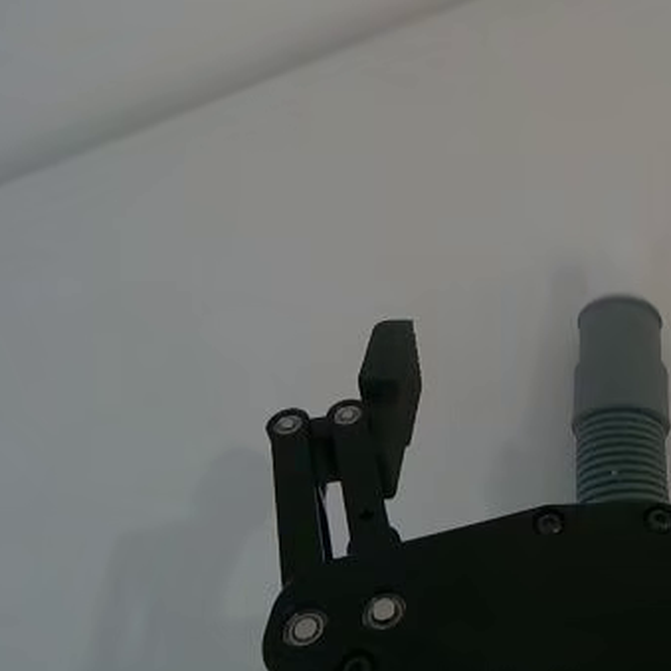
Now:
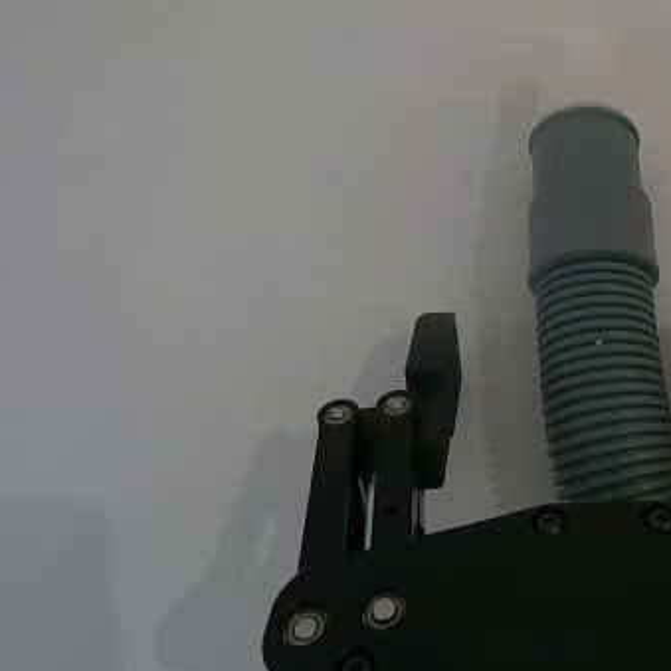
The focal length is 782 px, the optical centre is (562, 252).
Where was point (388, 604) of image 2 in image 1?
on the gripper
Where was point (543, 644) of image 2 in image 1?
on the gripper
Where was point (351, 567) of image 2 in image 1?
on the gripper
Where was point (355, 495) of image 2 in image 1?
on the gripper
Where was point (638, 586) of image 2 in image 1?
on the gripper
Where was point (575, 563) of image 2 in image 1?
on the gripper
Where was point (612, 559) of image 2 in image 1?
on the gripper
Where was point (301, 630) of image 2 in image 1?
on the gripper
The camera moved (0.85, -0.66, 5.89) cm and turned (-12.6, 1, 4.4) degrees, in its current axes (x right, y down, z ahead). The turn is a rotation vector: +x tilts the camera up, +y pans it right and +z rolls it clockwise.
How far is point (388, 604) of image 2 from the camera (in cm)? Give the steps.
In image 1: it moves with the camera, so can't triangulate
Estimated depth ~ 9.8 cm
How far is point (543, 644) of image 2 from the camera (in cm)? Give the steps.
In image 1: it moves with the camera, so can't triangulate
Estimated depth ~ 9.2 cm
